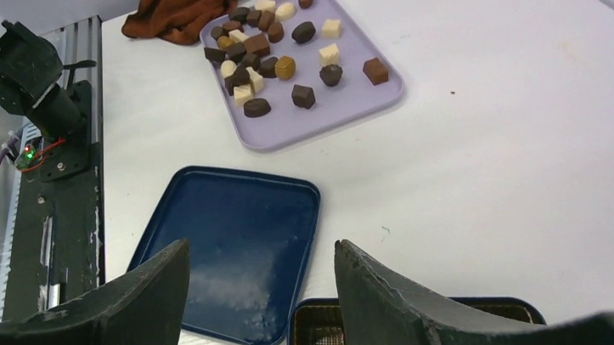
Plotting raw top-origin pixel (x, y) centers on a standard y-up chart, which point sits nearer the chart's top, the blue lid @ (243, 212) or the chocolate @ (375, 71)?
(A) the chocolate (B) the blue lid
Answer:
(B)
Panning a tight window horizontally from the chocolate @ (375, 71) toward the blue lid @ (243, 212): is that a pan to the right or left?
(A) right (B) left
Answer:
(B)
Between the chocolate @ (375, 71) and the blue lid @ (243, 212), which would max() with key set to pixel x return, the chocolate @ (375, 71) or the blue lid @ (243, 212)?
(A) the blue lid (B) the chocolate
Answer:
(B)
